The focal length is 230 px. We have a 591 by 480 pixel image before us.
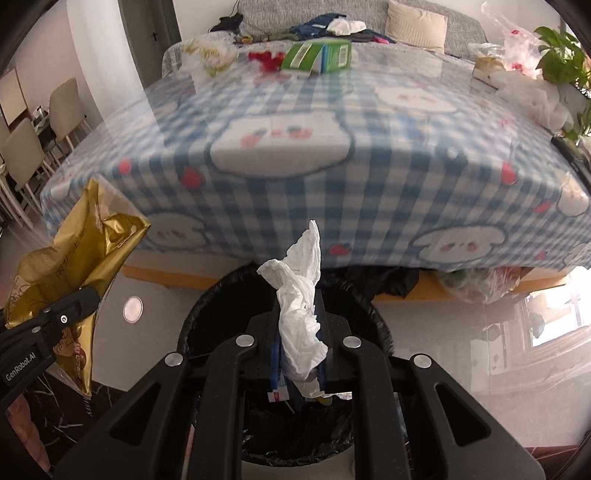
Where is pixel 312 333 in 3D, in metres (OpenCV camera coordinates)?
(0.006, 0.035, 0.081)

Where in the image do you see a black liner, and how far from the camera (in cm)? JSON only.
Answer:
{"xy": [372, 318], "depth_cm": 26.1}

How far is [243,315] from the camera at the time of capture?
364 mm

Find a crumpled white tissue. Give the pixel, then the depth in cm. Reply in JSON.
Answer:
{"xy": [298, 292], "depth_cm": 9.9}

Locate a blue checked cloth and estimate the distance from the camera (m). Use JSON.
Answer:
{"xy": [332, 177], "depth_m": 0.159}

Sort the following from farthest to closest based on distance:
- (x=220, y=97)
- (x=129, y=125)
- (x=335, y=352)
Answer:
(x=129, y=125)
(x=220, y=97)
(x=335, y=352)

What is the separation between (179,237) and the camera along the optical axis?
0.823 feet

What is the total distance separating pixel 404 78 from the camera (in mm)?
242

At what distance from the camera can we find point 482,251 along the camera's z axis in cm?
20.5

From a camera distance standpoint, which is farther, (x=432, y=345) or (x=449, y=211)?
(x=432, y=345)

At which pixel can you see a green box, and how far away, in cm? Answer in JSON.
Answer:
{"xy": [317, 54], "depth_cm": 20.9}

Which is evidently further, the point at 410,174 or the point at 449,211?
the point at 449,211

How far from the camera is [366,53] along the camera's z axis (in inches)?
14.67

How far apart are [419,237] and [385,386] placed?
0.609 feet

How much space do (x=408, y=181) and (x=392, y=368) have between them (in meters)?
0.133

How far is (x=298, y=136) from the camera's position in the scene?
0.482ft

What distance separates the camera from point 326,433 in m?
0.203

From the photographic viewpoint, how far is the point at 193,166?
0.162 meters

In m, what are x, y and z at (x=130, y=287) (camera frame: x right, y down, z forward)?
(-0.578, 0.166, 0.639)

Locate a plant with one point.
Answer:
[563, 54]

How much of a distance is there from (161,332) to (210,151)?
0.612m

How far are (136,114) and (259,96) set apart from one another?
25.4cm
